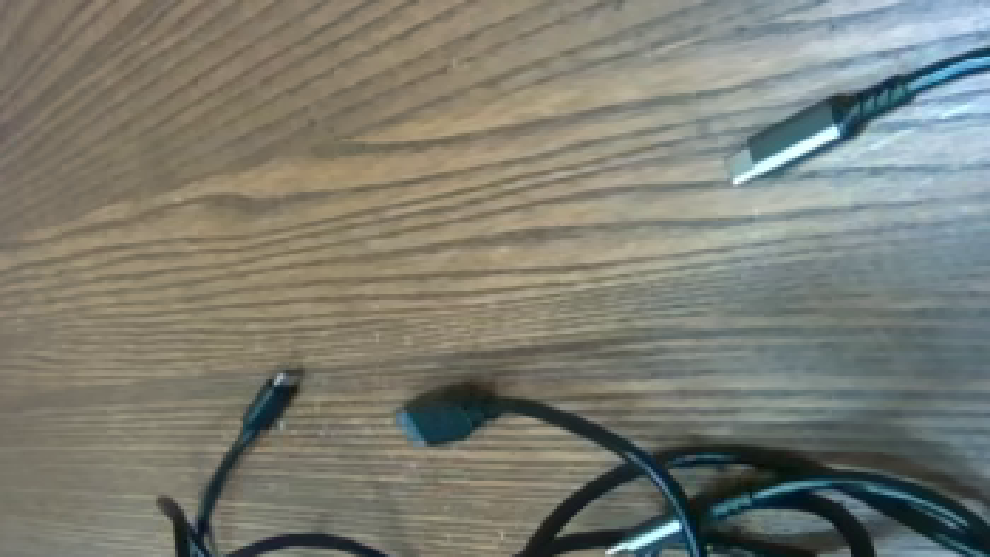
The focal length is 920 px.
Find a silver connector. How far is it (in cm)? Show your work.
Position in the image: (804, 134)
Edge pixels: (729, 172), (837, 117)
Span in pixels = √((837 - 729)² + (172 - 117)²) = 121 px
True span ≈ 2.8 cm
Depth = focal length · true span / span in pixels = 920 · 2.8 / 121 = 21.3 cm
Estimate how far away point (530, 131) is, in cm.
26.1
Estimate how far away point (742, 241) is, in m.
0.234
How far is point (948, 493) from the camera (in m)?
0.219
